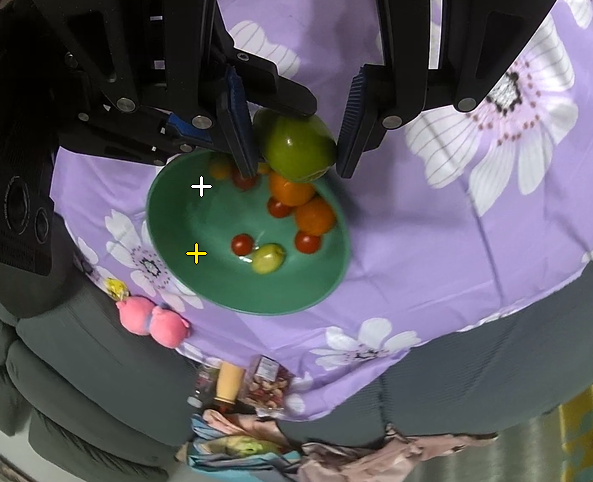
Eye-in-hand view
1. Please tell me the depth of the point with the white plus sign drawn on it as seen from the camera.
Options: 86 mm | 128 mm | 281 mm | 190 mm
281 mm
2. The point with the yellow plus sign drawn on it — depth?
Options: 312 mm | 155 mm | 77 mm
312 mm
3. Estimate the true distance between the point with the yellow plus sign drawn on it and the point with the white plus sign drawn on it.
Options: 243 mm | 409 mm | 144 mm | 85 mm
85 mm
